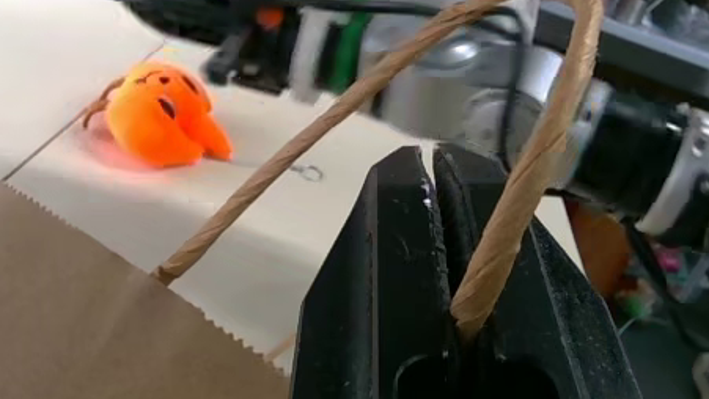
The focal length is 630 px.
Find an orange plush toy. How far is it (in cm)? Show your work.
Location: (161, 120)
Endpoints: (112, 84), (230, 156)
Size in pixels = √((230 − 112)² + (156 − 84)²) = 138 px
True size ≈ 9.8 cm
Depth = focal length × true size ÷ size in pixels = 630 × 9.8 ÷ 138 = 44.7 cm
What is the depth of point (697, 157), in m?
0.291
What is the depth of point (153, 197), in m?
0.411
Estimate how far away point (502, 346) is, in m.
0.057
